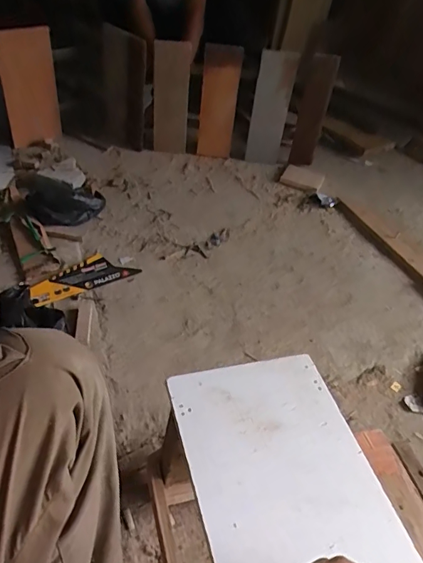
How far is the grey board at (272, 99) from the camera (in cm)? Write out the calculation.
Edges: (281, 50), (261, 163)
Physical size ≈ 37.7 cm
Size in pixels = sqrt((281 - 261)^2 + (163 - 50)^2) = 115 px
Focal length ≈ 450 px
Distance = focal length * physical size / size in pixels = 450 * 37.7 / 115 = 147.5 cm
